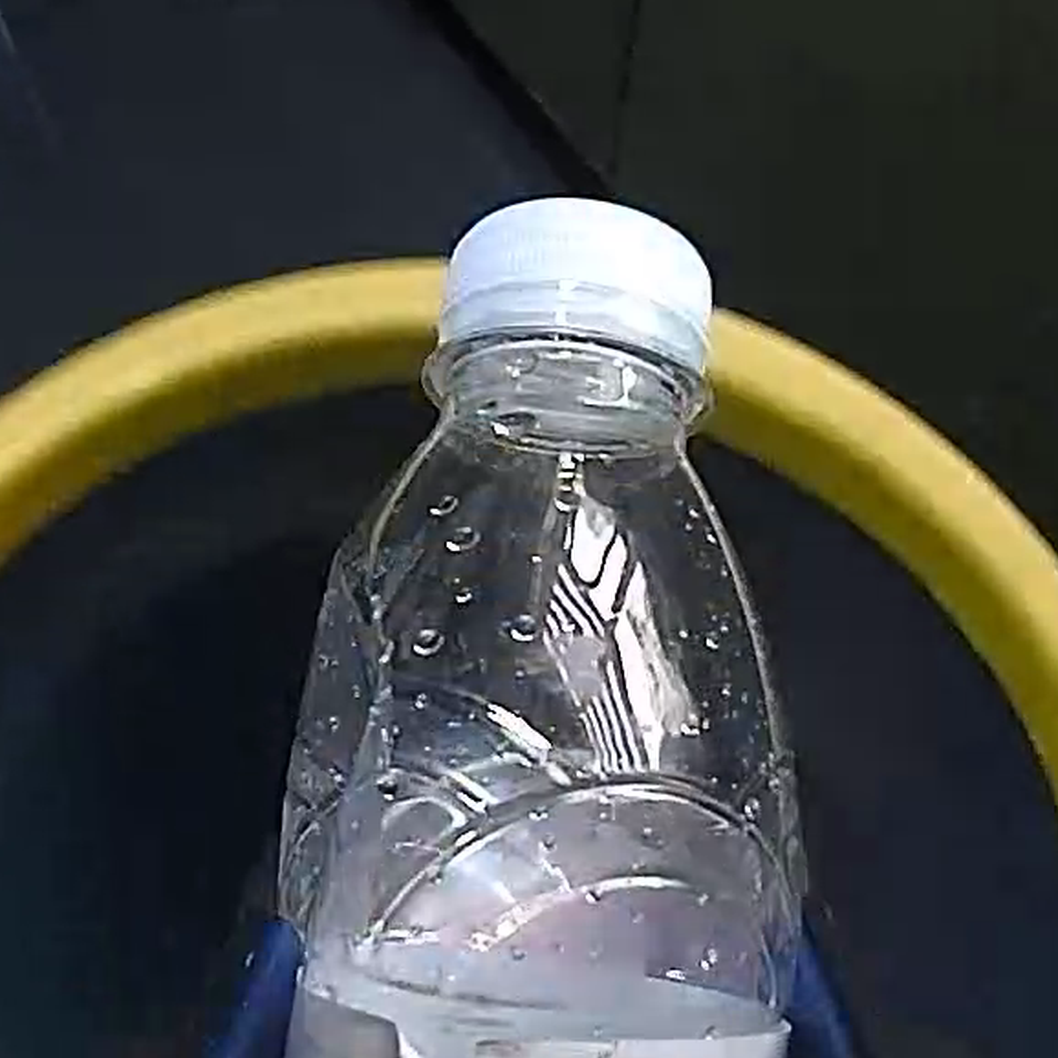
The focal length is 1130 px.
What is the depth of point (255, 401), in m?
0.174
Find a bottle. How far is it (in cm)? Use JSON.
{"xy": [542, 842], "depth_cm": 9.8}
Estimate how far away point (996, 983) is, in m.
0.171
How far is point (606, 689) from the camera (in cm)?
10.5
